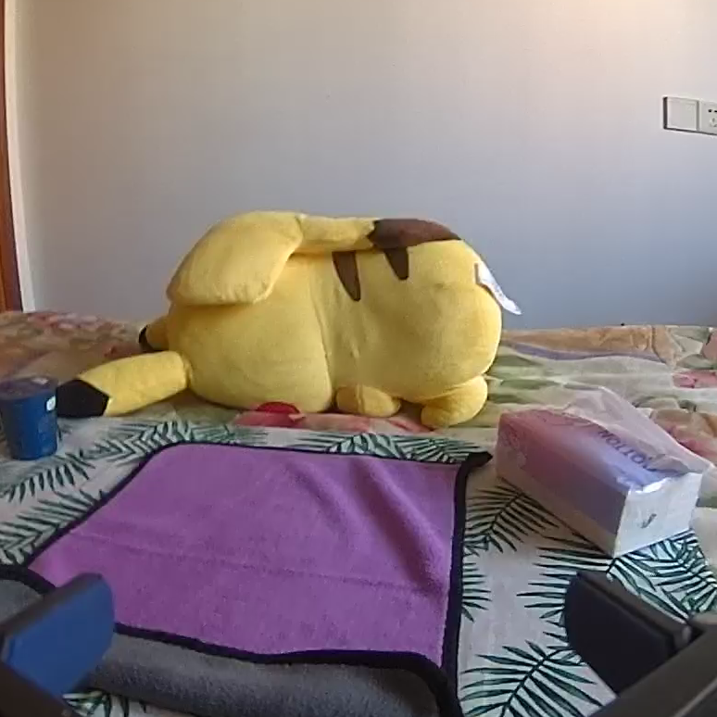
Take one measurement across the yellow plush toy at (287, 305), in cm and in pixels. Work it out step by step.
Physical span: about 21.5 cm
Edges: (285, 402), (290, 213)
Span in the image = sqrt((290 - 285)^2 + (402 - 213)^2) = 189 px
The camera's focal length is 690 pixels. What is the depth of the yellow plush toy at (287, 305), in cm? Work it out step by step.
Depth = focal length * physical span / span in the image = 690 * 21.5 / 189 = 78.5 cm
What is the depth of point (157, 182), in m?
1.79
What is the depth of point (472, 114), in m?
1.56
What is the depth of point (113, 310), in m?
1.97
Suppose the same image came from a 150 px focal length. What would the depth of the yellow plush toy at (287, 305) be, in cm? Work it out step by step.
Depth = focal length * physical span / span in the image = 150 * 21.5 / 189 = 17.1 cm
